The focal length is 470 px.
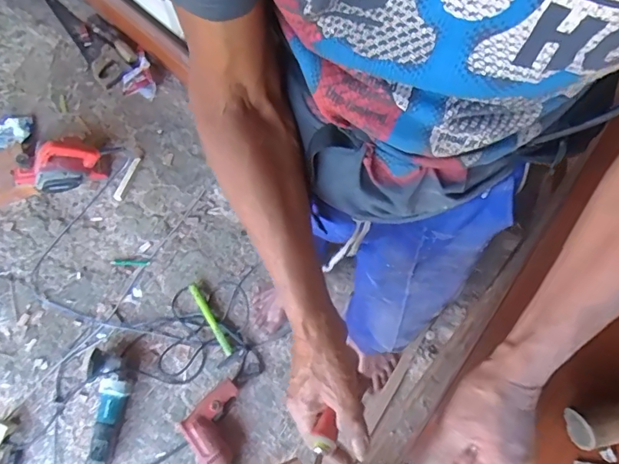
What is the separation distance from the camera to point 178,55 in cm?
150.6

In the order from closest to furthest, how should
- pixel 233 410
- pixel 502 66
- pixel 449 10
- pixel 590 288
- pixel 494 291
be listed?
pixel 449 10, pixel 502 66, pixel 590 288, pixel 494 291, pixel 233 410

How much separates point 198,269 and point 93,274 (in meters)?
0.306

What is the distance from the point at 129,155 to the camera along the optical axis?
140.3cm

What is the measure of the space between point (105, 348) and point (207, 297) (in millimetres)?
302

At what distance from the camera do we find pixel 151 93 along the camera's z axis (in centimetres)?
149.5

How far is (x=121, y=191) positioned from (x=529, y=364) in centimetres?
122.2

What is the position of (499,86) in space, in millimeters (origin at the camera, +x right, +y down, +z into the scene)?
(111, -87, 298)

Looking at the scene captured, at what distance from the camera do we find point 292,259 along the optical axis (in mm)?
432

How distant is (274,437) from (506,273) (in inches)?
31.10

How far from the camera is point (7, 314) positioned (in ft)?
3.980

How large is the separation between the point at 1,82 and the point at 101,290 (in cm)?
86.5

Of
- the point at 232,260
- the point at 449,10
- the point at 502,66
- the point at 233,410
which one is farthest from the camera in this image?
the point at 232,260

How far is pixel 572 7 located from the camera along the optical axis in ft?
0.786

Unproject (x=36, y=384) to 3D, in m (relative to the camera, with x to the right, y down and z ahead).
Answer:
(-0.719, 0.401, 1.165)

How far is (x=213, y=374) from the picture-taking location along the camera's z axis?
1208mm

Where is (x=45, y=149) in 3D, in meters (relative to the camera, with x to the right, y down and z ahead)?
(-0.731, -0.227, 1.218)

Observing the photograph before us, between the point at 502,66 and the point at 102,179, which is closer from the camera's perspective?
the point at 502,66

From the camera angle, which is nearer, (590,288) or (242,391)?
(590,288)

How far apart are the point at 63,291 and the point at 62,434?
0.376 meters

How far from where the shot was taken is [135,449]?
3.737 ft

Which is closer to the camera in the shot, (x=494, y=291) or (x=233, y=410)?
(x=494, y=291)

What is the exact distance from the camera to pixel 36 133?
56.17 inches
